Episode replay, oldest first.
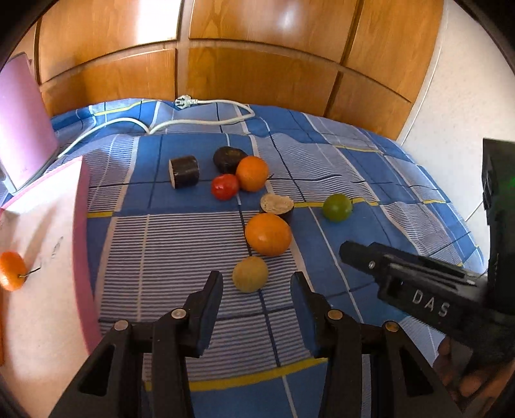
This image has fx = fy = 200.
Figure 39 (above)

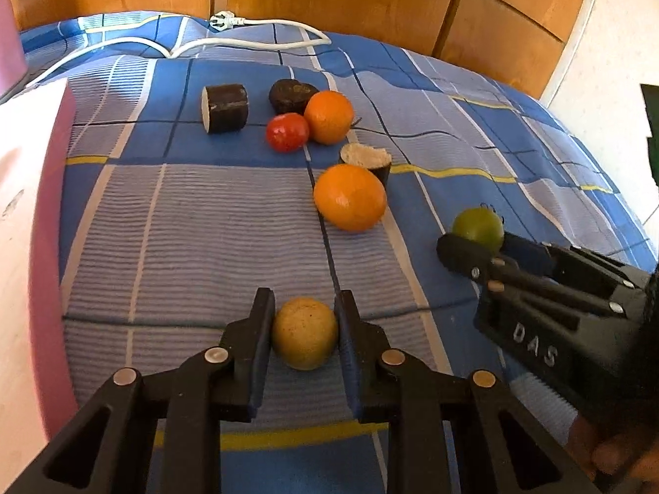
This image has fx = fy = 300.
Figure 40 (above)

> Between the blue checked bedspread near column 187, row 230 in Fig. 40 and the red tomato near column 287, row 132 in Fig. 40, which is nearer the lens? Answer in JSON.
{"answer": "blue checked bedspread"}
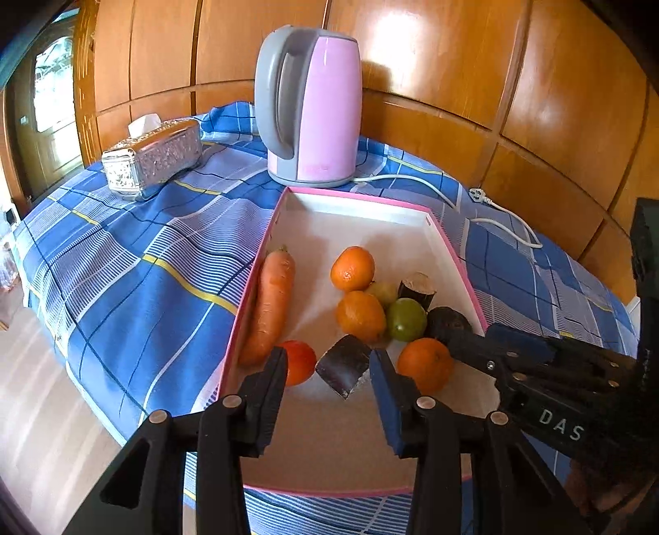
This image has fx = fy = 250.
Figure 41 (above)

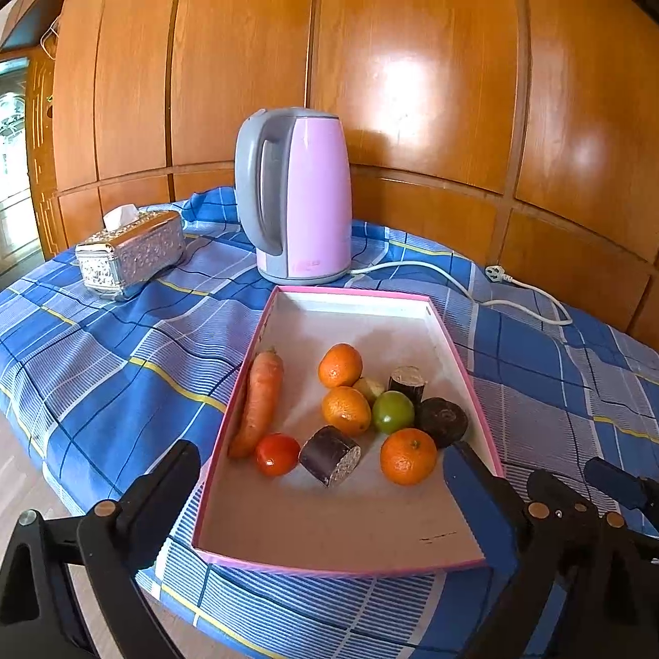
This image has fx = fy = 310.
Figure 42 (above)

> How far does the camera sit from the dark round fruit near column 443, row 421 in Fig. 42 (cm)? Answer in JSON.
{"answer_cm": 21.3}
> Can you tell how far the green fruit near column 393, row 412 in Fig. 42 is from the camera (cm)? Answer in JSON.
{"answer_cm": 21.4}
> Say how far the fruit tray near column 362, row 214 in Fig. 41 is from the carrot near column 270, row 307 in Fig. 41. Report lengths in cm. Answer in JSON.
{"answer_cm": 18.6}
